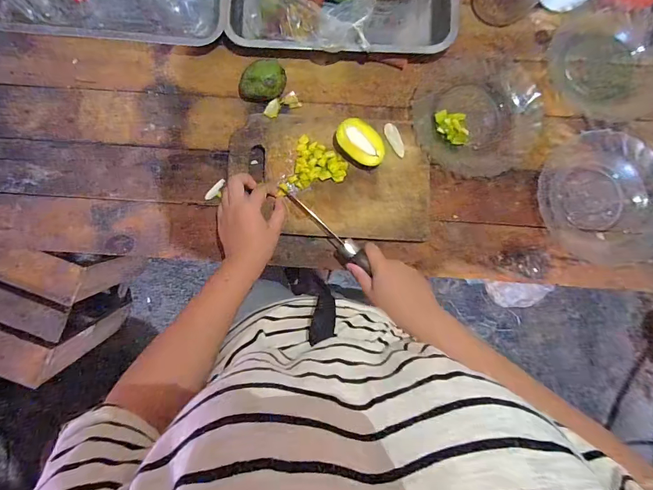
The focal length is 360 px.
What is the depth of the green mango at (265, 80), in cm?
53.3
